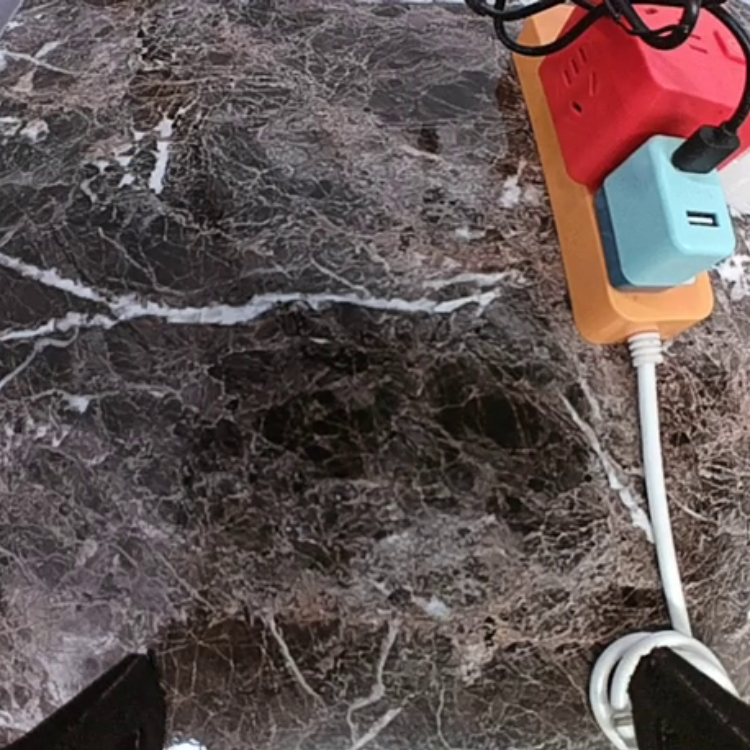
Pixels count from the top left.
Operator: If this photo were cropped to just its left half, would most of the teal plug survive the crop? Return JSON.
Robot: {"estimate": "no"}
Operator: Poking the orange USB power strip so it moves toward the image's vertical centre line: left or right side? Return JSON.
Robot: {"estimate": "right"}
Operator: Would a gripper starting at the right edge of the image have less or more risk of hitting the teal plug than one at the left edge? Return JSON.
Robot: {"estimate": "more"}
